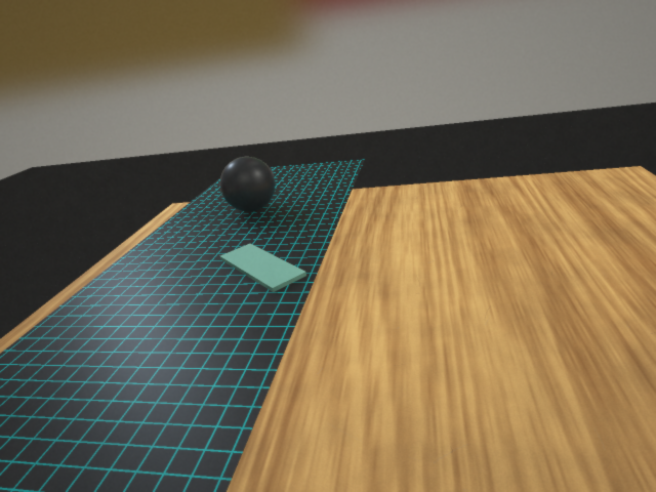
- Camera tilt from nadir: 65 degrees
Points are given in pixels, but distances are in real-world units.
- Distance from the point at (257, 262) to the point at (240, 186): 13.7 centimetres
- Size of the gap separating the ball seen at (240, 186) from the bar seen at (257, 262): 8.4 centimetres
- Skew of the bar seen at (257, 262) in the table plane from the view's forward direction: 35 degrees
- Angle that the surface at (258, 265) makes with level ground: 0 degrees
